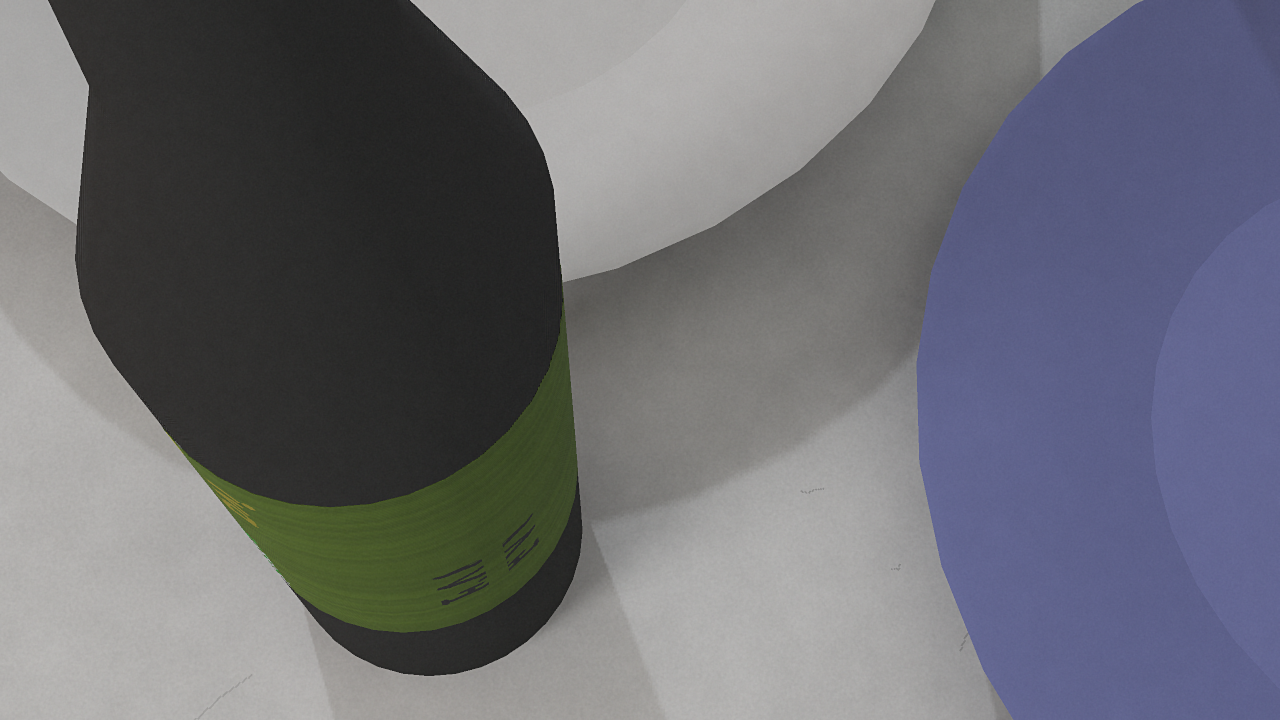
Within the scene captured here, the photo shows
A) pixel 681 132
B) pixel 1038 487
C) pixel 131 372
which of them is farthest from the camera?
pixel 681 132

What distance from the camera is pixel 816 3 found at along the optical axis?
359 millimetres

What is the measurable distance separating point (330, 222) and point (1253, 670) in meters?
0.227

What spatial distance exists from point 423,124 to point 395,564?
0.297 feet

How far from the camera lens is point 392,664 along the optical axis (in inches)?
12.15

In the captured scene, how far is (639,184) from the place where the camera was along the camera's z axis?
338 mm

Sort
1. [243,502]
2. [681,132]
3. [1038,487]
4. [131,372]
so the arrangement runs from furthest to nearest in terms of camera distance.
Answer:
[681,132]
[1038,487]
[243,502]
[131,372]

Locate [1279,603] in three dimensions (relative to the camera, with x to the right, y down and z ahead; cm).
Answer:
(12.8, 4.9, 31.9)

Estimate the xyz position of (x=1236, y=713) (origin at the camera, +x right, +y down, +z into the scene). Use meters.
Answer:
(0.115, 0.068, 0.307)

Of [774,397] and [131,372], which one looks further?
[774,397]

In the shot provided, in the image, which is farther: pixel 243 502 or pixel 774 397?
pixel 774 397

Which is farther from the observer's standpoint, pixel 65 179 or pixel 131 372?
pixel 65 179

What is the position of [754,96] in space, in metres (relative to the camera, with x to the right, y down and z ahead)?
(0.025, -0.058, 0.348)

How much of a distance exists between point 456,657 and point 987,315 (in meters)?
0.129

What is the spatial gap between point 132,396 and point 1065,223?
0.202m

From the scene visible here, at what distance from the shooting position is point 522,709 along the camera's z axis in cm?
31.3

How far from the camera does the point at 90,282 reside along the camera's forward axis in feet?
0.614

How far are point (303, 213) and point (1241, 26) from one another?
0.267m

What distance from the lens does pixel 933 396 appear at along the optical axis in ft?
1.050

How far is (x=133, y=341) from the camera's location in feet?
0.602

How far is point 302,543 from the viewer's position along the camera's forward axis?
0.229 m

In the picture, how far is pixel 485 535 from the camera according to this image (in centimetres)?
24.2

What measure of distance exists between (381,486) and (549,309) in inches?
1.24
